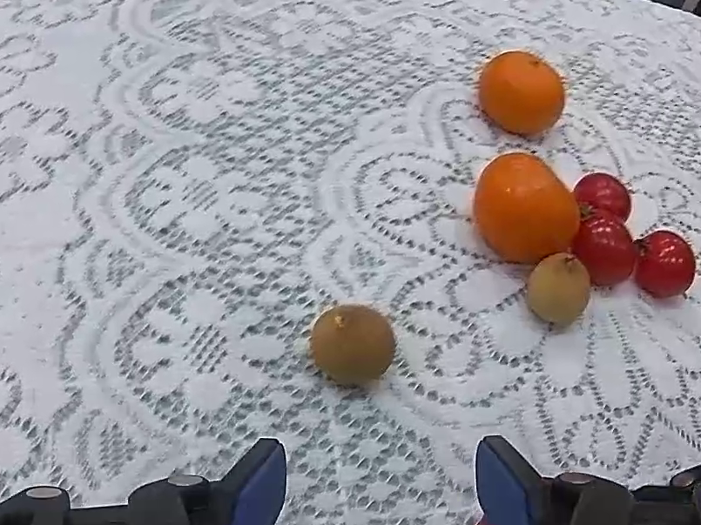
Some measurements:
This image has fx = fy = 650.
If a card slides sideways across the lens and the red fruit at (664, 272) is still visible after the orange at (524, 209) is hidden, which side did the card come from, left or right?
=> Left
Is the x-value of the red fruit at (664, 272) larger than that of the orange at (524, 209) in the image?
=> Yes
